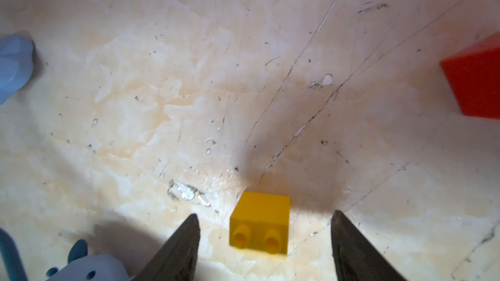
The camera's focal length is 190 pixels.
How far laterally do the gripper fingers have to travel to be aligned with the yellow brick?
0.1 inches left.
How far back from the lens is the yellow brick?
4.0 inches.
